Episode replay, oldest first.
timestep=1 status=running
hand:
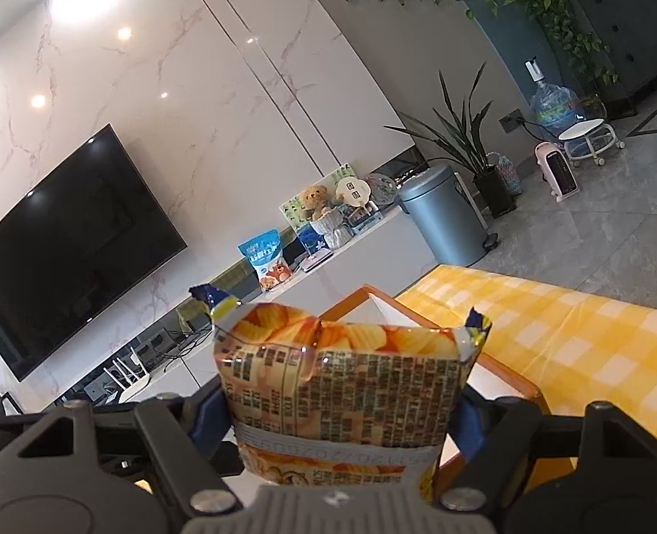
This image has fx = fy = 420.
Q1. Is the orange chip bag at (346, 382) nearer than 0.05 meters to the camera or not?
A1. no

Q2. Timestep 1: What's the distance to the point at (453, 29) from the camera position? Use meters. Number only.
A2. 1.92

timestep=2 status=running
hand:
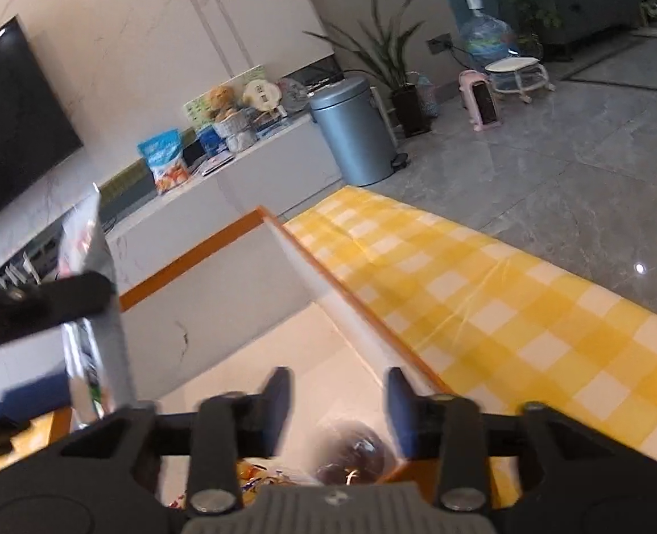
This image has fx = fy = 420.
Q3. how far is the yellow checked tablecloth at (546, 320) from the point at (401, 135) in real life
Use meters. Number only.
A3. 1.73

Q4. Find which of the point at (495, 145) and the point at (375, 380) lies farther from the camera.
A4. point at (495, 145)

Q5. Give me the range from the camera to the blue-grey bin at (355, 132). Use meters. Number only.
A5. 1.49

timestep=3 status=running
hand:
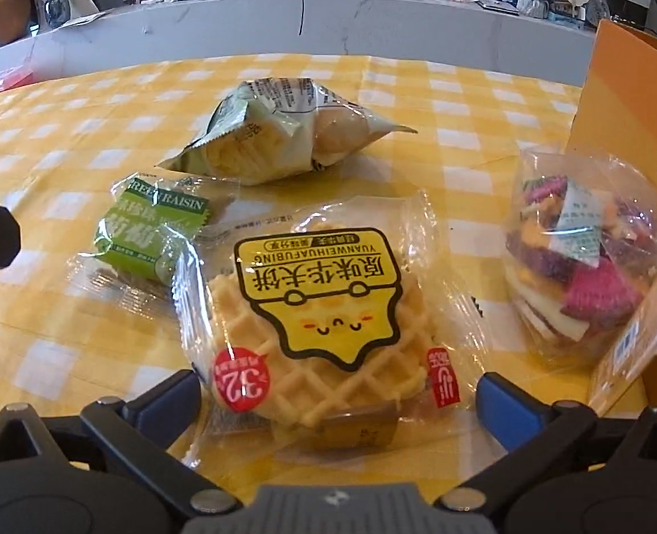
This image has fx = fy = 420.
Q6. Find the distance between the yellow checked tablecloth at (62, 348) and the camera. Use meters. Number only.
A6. 0.16

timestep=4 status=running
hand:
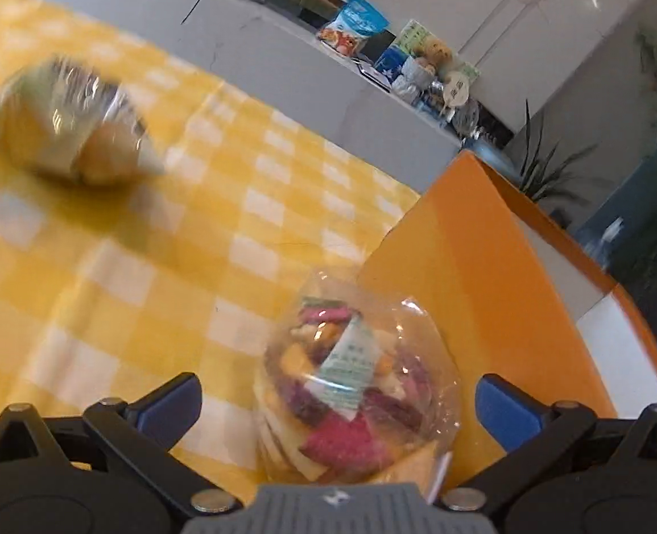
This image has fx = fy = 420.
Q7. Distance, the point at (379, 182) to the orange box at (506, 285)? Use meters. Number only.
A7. 0.27

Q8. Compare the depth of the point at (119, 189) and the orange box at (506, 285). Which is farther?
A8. point at (119, 189)

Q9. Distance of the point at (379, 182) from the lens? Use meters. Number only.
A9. 0.41

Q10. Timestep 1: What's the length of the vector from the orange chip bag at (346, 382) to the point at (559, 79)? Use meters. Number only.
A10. 2.57

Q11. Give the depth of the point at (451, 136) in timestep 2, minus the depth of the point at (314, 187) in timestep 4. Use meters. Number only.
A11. 1.32

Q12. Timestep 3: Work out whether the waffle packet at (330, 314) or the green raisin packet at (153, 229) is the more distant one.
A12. green raisin packet

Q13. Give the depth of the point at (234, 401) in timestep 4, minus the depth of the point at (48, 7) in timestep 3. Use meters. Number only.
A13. -1.19

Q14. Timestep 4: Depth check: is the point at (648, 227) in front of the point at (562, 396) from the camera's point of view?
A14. no

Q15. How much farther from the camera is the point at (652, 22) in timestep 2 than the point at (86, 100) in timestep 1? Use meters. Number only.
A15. 0.47

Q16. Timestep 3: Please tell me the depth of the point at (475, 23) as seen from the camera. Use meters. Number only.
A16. 1.23

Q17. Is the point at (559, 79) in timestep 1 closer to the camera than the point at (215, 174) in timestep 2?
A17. no

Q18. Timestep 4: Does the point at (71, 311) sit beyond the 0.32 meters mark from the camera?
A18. no

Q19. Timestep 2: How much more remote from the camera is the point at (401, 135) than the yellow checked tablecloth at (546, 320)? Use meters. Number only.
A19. 1.59

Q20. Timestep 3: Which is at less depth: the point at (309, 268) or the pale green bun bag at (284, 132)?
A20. point at (309, 268)

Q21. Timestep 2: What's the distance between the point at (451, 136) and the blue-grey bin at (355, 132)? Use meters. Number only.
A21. 0.44

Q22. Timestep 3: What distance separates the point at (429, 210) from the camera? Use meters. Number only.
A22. 0.22

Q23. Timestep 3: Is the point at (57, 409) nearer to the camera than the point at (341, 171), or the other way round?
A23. point at (57, 409)

